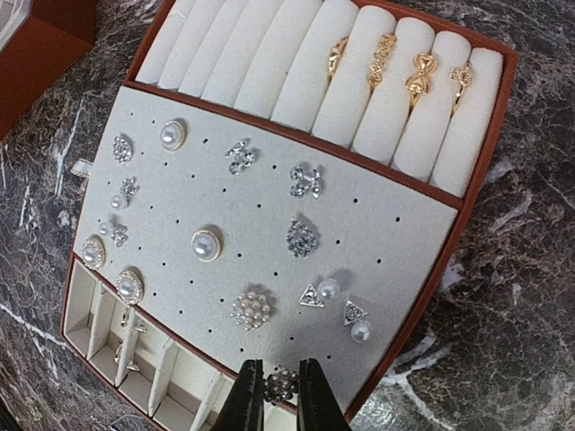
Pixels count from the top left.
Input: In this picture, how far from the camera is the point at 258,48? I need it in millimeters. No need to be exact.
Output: ~104 millimetres
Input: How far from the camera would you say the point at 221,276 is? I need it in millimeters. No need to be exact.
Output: ~108 millimetres
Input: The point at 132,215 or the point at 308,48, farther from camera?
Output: the point at 132,215
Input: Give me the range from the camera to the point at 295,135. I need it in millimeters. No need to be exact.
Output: ~100 millimetres
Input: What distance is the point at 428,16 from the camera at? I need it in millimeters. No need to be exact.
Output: ~85 millimetres
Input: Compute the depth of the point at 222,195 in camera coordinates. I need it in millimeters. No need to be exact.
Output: ~108 millimetres
